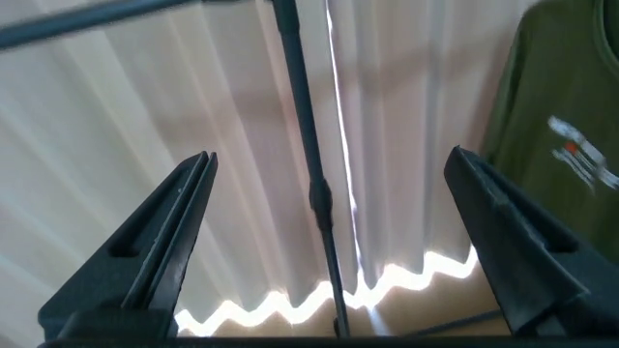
**Question:** depth of point (284, 307)
Use cm. A rough figure will do. Digits only.
**Answer:** 107

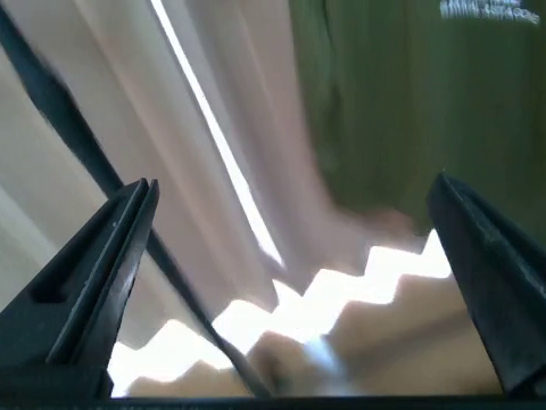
**Question:** depth of point (288, 34)
Use cm. A rough figure will do. Digits only.
**Answer:** 54

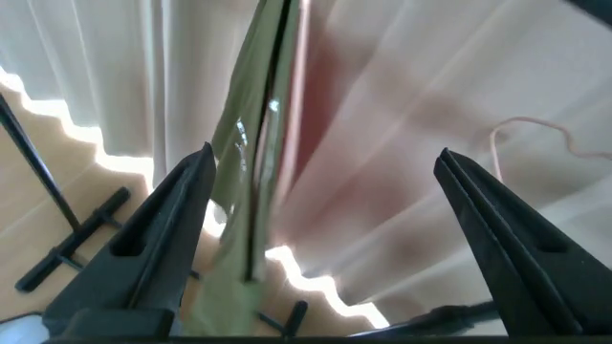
**Question:** depth of point (465, 280)
Use cm. A rough figure will do. Digits only.
**Answer:** 73

